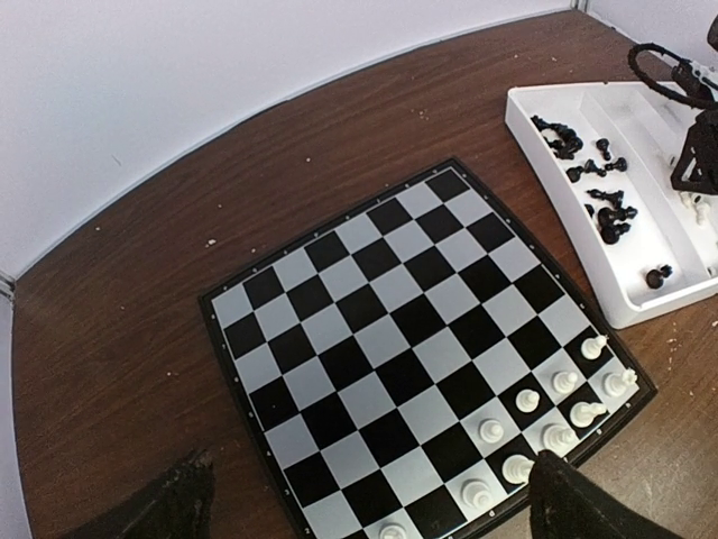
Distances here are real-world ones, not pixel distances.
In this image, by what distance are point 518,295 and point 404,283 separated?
9.1 centimetres

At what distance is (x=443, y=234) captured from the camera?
1.029 ft

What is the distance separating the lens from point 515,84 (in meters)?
0.423

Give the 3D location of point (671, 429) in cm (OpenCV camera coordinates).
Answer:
(24.1, 11.9, 21.9)

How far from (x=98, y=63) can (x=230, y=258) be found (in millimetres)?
303

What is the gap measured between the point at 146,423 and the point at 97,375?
0.094 metres

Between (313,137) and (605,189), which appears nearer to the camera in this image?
(605,189)

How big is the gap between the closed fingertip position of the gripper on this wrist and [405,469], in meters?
0.161

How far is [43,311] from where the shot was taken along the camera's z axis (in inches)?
14.95

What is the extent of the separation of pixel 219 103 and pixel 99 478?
0.473m

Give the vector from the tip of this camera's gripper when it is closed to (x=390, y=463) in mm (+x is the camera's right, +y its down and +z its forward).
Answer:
(14, 71, 144)

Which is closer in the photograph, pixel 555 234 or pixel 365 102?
pixel 555 234

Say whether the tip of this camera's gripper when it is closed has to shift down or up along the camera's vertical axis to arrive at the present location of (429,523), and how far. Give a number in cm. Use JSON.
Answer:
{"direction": "down", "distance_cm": 10.8}

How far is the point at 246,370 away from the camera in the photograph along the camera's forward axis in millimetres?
285

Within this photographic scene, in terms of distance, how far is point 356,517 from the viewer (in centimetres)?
22.2

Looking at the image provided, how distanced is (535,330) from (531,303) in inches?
0.87

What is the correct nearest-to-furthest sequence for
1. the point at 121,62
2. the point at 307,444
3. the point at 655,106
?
the point at 307,444 < the point at 121,62 < the point at 655,106

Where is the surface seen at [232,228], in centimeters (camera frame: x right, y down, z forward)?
(-14.3, -5.4, 37.7)

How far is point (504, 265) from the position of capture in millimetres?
292

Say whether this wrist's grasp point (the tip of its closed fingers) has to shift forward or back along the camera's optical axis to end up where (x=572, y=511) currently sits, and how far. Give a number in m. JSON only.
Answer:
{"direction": "back", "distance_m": 0.026}

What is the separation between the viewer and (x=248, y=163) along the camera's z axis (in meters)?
0.422

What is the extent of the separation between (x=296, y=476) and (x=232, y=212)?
10.84 inches

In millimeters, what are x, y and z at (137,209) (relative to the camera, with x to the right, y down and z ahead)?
(-303, -93, 427)

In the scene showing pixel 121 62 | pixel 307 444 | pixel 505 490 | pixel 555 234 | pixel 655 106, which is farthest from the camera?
pixel 655 106

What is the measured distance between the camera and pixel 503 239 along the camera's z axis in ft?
0.994

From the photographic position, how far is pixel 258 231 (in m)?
0.369

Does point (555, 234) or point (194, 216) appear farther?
point (194, 216)
